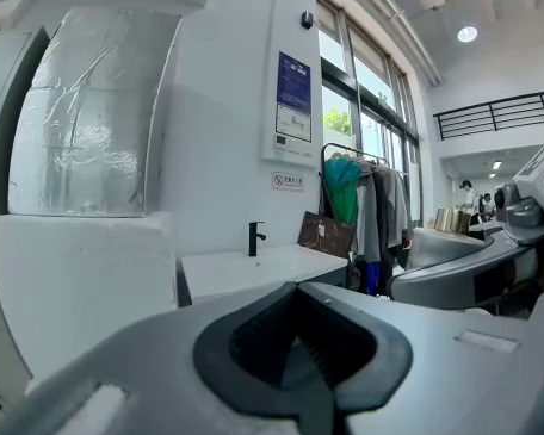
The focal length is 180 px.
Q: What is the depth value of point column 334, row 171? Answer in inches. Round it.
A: roughly 49 inches
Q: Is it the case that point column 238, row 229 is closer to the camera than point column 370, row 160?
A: yes
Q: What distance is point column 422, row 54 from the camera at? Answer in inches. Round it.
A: roughly 90 inches
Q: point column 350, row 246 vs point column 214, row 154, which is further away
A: point column 350, row 246
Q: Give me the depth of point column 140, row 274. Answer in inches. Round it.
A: roughly 15 inches
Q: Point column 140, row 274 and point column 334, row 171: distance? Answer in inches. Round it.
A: roughly 49 inches
